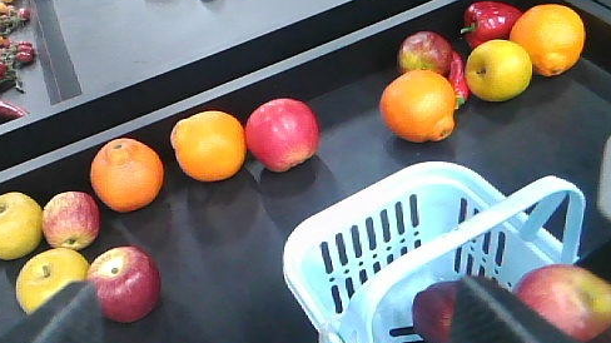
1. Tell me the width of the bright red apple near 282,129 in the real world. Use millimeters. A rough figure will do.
approximately 93 mm
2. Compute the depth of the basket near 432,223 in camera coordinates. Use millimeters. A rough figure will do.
approximately 607 mm
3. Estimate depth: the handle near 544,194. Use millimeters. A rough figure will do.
approximately 404 mm
